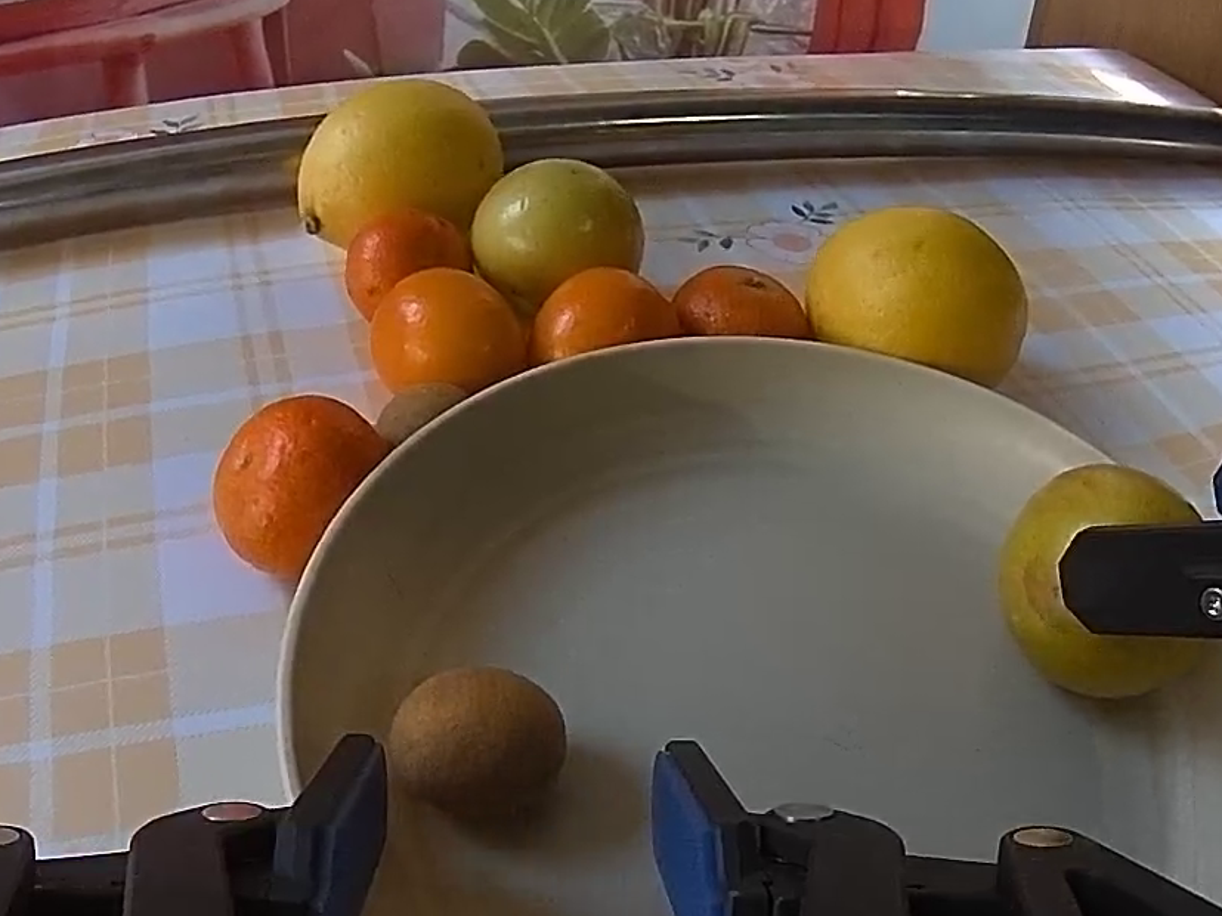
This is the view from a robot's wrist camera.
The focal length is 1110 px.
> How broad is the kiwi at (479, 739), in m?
0.029m
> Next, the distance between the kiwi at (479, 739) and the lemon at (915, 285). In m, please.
0.157m
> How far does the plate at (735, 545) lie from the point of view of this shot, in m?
0.236m
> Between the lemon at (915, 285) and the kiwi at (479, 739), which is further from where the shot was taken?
the lemon
